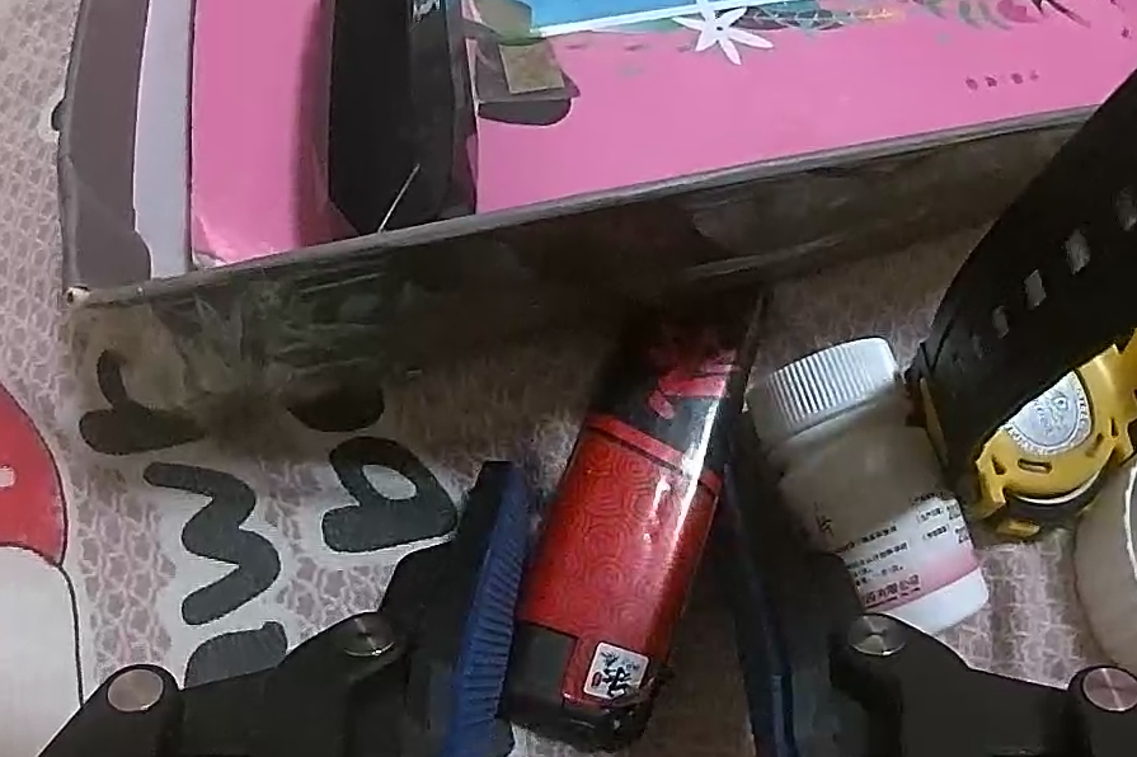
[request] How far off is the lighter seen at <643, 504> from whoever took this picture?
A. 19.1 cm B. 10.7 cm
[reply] B
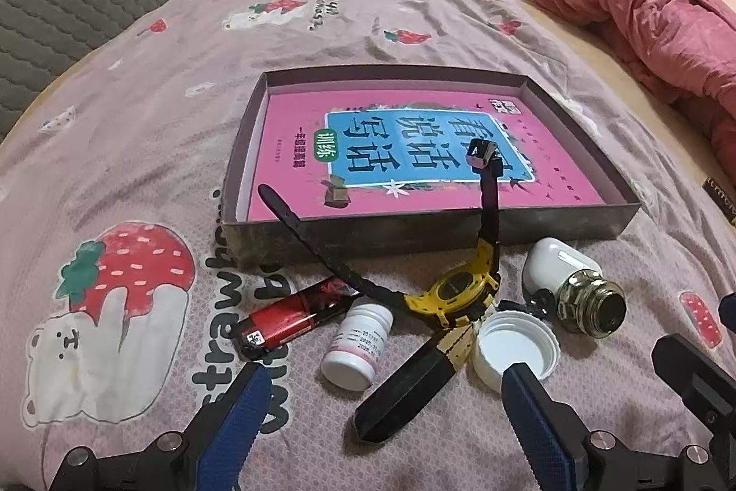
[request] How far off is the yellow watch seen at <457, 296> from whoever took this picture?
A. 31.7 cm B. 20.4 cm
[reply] B
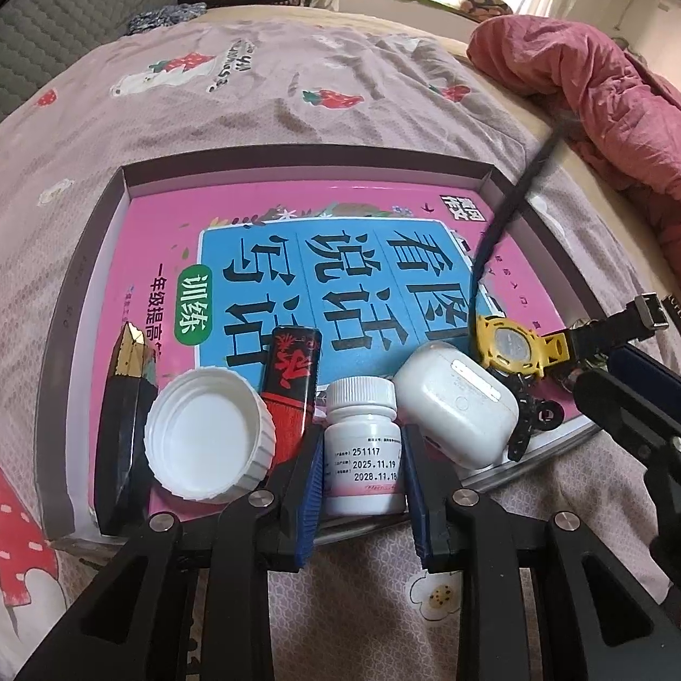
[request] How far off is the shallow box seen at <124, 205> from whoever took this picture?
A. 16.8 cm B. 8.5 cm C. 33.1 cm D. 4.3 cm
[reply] A
